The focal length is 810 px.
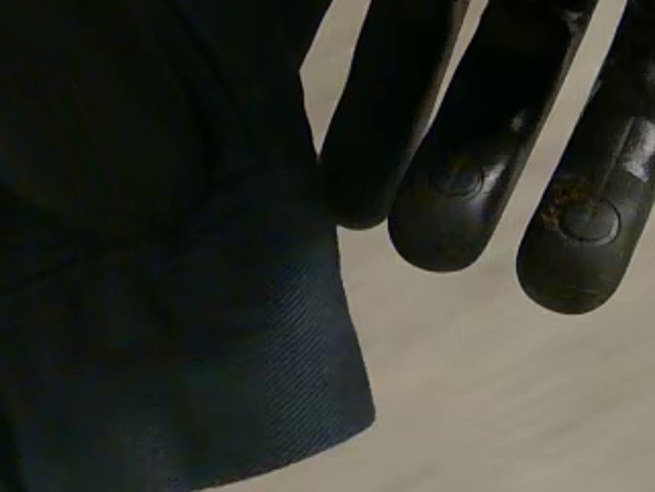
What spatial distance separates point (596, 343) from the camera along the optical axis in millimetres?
572

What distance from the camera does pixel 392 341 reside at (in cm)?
59.2

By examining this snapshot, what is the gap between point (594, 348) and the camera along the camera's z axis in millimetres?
572

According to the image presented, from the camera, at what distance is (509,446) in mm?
571

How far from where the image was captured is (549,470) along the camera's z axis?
566 millimetres

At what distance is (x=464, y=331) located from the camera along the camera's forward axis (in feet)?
1.921

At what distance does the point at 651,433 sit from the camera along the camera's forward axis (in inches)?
22.03

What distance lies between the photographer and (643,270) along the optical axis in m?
0.573

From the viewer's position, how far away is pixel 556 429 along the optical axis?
56.9 cm

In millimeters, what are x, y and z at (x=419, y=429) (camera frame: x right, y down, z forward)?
(67, 134, 582)

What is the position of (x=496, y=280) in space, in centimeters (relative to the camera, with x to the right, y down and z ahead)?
(12.3, 2.6, 58.7)

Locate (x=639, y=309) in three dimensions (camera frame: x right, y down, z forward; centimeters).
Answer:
(22.2, 4.5, 57.1)
